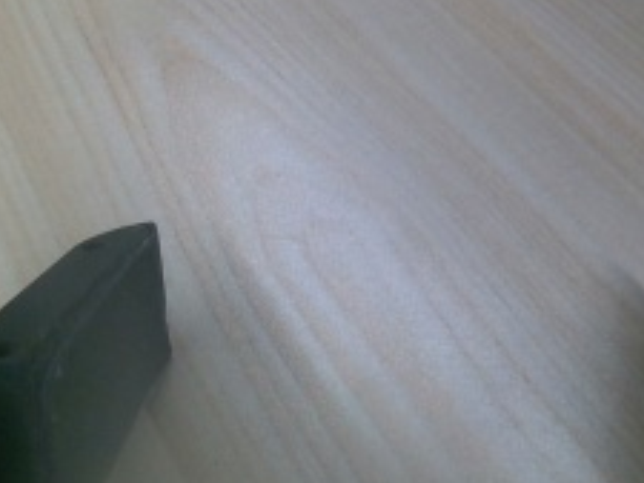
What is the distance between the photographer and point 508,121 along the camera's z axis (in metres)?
0.121

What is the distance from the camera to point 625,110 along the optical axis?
0.120 m

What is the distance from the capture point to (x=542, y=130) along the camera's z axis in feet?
0.392

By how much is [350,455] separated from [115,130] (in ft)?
0.256

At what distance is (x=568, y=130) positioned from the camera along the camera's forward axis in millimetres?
119

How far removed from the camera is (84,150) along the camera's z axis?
4.91 inches

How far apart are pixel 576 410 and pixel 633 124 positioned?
0.059 metres

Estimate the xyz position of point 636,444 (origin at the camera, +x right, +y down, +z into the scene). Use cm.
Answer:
(4.8, 3.1, 9.3)

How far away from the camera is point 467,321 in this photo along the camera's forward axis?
10.3 centimetres

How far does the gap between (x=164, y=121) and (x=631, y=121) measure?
9.3 cm

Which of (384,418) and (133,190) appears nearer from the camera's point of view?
(384,418)

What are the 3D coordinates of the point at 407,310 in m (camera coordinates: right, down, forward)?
(0.015, 0.012, 0.105)

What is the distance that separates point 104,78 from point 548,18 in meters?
0.097

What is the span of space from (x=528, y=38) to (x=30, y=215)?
0.351ft

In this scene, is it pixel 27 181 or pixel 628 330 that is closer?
pixel 628 330

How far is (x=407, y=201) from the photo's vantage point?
11.5cm

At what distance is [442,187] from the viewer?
11.5 cm

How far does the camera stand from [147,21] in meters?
0.139

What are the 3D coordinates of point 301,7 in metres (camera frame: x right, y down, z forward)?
(-0.004, -0.053, 0.139)

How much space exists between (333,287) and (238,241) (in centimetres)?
1.9

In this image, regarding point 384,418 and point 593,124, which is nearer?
point 384,418
